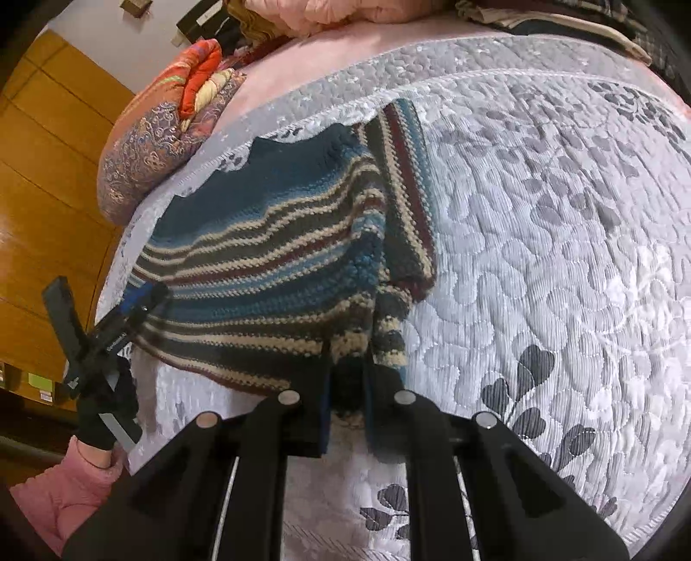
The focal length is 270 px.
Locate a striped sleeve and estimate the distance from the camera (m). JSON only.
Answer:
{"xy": [408, 194], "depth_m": 0.169}

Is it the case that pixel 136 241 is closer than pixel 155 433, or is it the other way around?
pixel 155 433

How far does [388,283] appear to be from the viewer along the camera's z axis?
157 mm

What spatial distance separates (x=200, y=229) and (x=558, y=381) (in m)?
0.375

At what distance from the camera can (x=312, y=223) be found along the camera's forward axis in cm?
19.3

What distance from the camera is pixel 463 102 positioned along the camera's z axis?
21.6cm

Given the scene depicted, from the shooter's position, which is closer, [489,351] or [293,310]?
[489,351]

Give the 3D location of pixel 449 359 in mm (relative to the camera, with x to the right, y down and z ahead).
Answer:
(64, 47, 152)

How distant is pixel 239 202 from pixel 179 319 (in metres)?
0.147

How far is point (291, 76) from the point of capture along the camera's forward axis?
470mm

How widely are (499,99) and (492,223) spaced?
167 mm

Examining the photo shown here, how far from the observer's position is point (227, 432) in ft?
0.211

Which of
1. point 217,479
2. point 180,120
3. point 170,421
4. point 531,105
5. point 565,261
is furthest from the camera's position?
point 180,120

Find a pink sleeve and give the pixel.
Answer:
(64, 483)

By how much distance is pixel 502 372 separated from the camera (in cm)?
13.3

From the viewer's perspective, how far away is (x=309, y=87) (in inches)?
15.37

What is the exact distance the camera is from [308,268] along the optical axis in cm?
17.7

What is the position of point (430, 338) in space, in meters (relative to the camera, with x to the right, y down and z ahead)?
(0.054, 0.035, 0.162)

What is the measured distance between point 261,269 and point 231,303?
0.043 m
